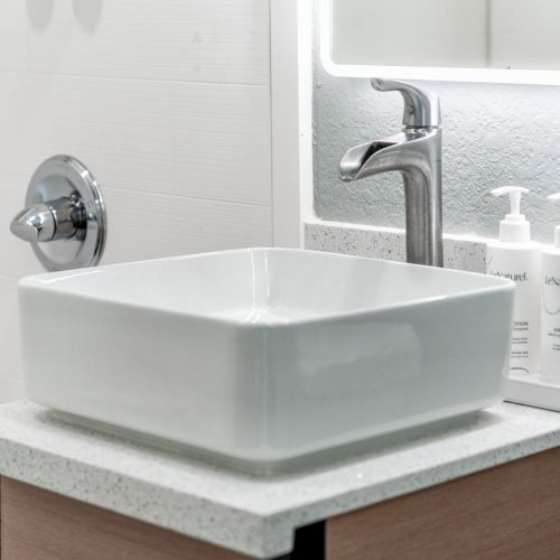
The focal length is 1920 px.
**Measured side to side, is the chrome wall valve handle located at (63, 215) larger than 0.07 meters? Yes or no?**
Yes.

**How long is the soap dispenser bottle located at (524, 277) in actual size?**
About 0.20 meters.

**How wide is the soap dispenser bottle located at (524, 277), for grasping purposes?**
About 0.06 meters.

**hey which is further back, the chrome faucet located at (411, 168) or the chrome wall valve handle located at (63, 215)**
The chrome wall valve handle.

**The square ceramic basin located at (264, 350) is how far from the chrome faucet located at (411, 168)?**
About 0.41 meters.

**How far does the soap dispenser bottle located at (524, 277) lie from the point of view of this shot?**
About 2.09 meters.

